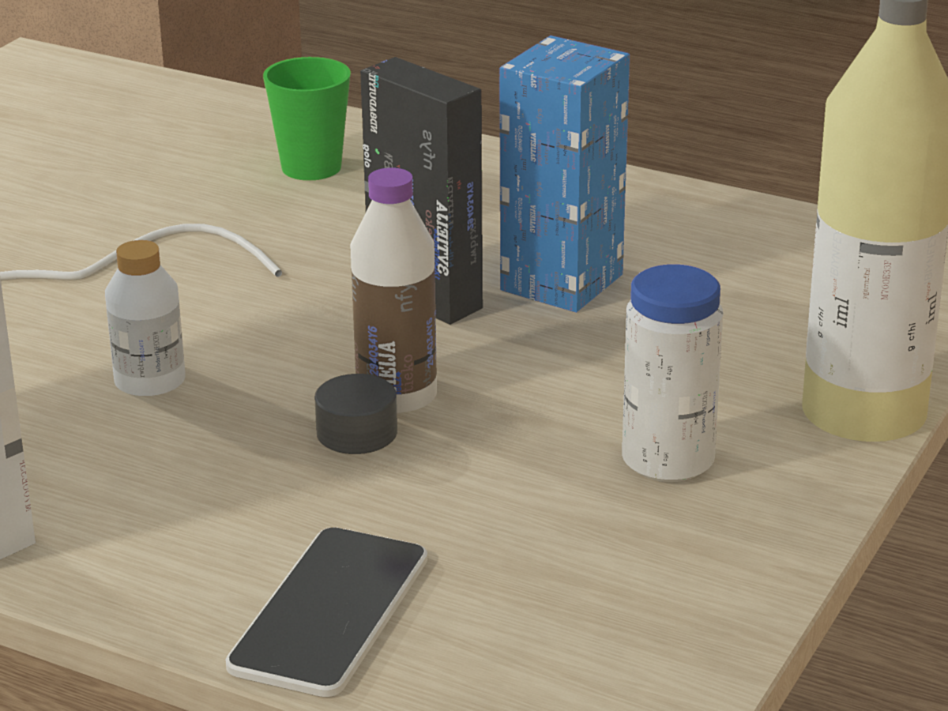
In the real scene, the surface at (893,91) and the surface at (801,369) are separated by 0.3 m, point to point.
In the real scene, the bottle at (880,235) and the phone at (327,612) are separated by 0.4 m, point to point.
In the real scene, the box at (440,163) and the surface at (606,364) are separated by 0.2 m, point to point.
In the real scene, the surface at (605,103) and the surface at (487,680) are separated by 0.5 m, point to point.
